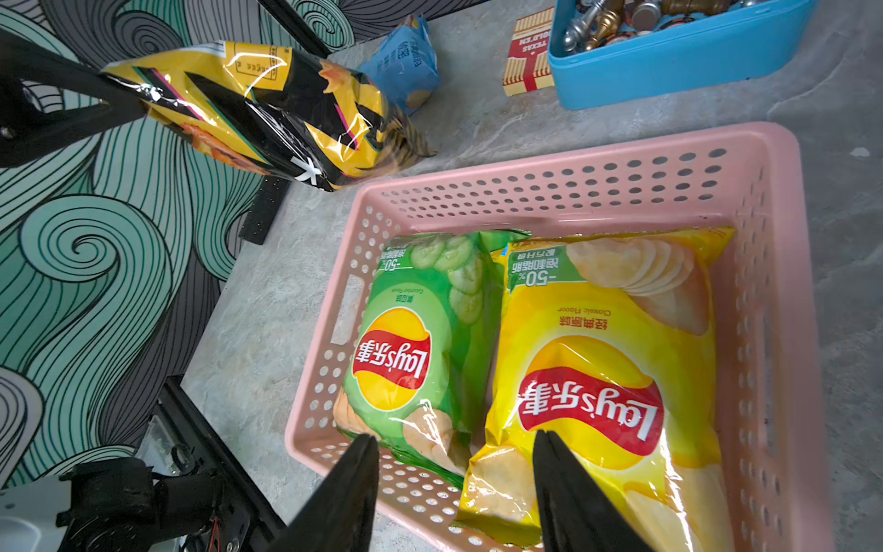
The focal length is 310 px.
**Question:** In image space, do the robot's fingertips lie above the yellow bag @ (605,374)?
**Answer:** No.

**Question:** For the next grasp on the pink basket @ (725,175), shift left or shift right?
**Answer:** Right.

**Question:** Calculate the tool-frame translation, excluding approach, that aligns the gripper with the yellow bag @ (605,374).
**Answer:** Right: 0.089 metres; down: 0.041 metres.

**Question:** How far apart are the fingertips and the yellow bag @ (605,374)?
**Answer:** 0.122 metres.

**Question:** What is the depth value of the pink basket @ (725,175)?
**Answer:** 0.199 metres.

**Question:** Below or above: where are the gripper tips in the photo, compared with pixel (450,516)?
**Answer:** Above.

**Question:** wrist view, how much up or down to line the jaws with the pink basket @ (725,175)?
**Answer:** Up: 0.051 metres.

